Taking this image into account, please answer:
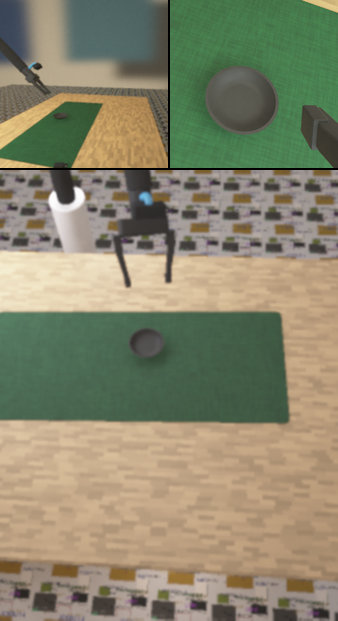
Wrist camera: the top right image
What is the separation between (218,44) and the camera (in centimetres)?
31.1

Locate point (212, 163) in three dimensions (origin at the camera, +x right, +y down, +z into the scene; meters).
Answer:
(-0.040, 0.076, 0.249)

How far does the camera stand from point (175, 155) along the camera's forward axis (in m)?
0.24

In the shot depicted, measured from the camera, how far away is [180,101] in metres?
0.27

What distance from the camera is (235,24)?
1.085ft

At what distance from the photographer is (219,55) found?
0.30 metres

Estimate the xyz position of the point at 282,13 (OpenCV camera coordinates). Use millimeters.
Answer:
(39, -96, 357)

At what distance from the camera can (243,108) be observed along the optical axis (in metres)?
0.28

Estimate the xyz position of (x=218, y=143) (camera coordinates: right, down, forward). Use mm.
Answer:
(-36, 59, 259)

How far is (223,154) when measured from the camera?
0.839 feet

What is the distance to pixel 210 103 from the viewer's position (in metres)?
0.26

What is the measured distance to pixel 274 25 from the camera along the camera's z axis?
34.4 cm
